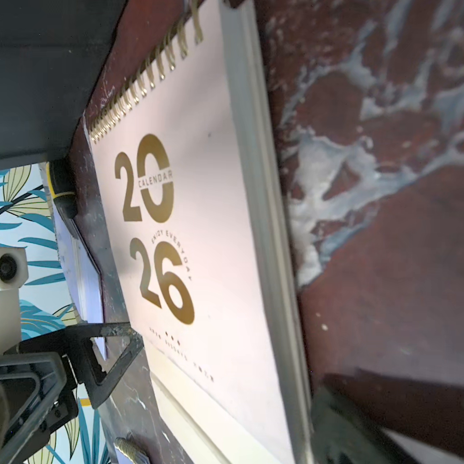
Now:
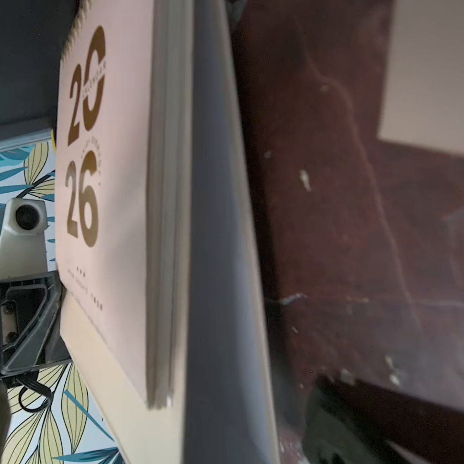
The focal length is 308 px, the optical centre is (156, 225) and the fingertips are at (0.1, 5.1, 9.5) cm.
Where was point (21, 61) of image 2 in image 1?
[34, 104]
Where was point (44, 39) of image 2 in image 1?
[66, 88]
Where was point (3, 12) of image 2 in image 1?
[27, 62]
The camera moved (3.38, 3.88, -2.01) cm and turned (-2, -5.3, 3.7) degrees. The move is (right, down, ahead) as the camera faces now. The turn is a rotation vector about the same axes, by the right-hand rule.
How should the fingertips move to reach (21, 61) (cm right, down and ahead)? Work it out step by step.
In image 1: (34, 104)
Lens distortion: small, but non-square pixels can throw off triangulation
Depth by eye ≈ 24.1 cm
Right of the camera ≈ -10.6 cm
Down from the camera ≈ -11.9 cm
From the fingertips = (right, down, depth) − fingertips = (-10.6, -11.9, 24.1) − (0.1, 5.1, 9.5) = (-10.7, -17.0, 14.6) cm
Would closing now pinch that exact spot? no
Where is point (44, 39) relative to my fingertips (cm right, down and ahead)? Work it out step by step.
In image 1: (66, 88)
Lens distortion: small, but non-square pixels can throw off triangulation
Depth by eye ≈ 22.7 cm
Right of the camera ≈ -8.2 cm
Down from the camera ≈ -12.8 cm
From the fingertips = (right, down, depth) − fingertips = (-8.2, -12.8, 22.7) − (0.1, 5.1, 9.5) = (-8.3, -17.9, 13.2) cm
Would closing now pinch that exact spot? no
